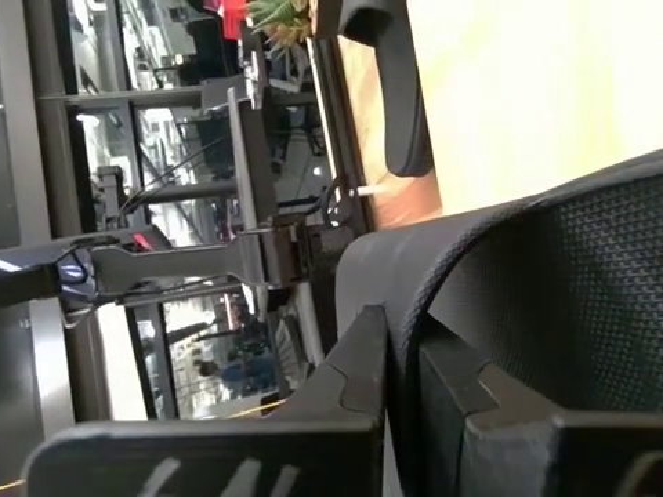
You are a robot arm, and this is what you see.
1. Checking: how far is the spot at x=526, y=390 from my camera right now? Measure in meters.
0.06 meters
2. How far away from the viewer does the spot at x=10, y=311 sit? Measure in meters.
3.25 meters
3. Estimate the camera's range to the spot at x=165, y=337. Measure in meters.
3.60 meters
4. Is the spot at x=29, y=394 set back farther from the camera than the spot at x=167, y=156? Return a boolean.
False
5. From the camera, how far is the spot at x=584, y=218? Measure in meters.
0.10 meters
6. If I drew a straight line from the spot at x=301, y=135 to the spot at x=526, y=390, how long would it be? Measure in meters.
4.89 meters
